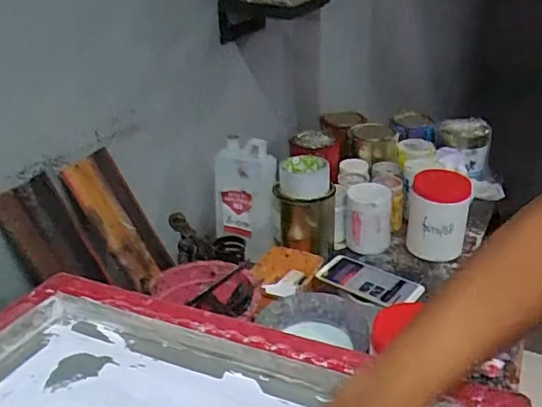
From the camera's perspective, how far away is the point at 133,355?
1.756 feet

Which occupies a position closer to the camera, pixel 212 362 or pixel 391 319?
pixel 212 362

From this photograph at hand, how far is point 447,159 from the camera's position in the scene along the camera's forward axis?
3.719 ft

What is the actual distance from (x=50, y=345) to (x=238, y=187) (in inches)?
17.09

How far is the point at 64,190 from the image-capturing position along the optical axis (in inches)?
29.49

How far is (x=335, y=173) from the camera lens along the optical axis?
1.103 metres

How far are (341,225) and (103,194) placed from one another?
0.434m

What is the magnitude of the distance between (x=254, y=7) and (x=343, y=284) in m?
0.531

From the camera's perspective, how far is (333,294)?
78.8 centimetres

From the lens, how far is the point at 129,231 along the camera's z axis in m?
0.785

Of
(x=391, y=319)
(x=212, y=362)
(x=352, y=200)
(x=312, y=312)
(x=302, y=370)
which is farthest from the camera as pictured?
(x=352, y=200)

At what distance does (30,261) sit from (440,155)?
2.673 feet

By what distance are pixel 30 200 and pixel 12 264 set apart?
93mm

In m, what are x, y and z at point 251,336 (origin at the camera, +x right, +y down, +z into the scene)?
(-0.017, 0.123, 0.499)

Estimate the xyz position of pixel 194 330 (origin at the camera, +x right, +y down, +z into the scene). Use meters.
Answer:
(-0.073, 0.122, 0.522)

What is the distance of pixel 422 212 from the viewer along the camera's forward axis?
916mm

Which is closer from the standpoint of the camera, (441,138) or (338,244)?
(338,244)

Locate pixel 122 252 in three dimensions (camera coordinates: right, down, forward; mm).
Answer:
(-208, 68, 769)

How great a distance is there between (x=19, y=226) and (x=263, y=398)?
1.266ft

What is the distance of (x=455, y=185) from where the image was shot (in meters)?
0.927

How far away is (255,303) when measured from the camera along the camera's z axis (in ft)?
2.209

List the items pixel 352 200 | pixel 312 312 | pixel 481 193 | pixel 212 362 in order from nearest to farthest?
1. pixel 212 362
2. pixel 312 312
3. pixel 352 200
4. pixel 481 193

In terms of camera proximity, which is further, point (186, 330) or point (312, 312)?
point (312, 312)
